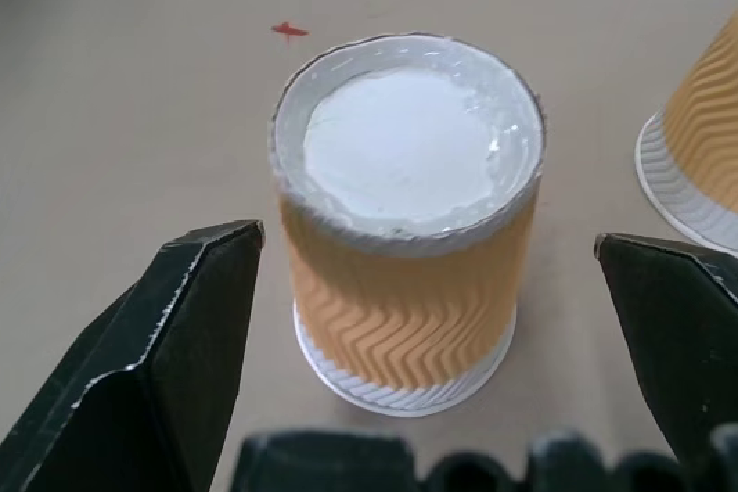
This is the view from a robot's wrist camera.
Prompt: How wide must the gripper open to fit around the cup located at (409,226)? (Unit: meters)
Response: about 0.056 meters

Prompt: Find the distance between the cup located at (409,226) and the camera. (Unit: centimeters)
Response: about 10.0 centimeters

